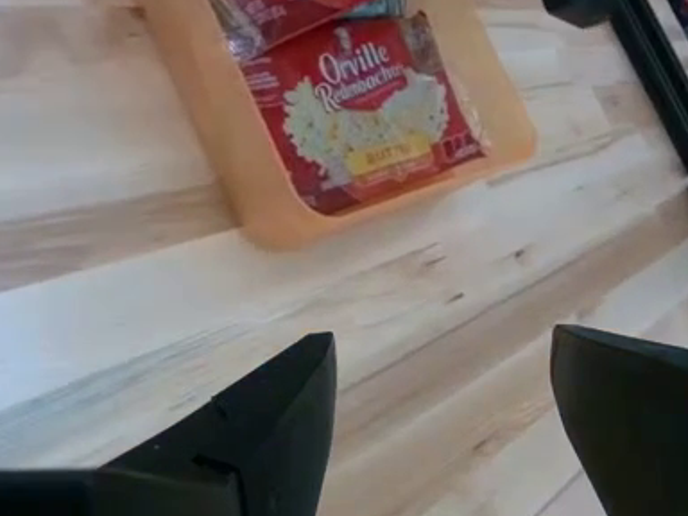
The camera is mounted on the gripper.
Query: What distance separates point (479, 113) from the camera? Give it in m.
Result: around 0.382 m
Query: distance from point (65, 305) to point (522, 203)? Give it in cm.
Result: around 33.5 cm
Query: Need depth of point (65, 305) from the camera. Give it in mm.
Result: around 264 mm
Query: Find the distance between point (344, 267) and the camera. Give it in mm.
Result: around 350 mm
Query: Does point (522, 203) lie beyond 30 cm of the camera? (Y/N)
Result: Y
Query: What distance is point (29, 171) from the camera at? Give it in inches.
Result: around 10.9 in
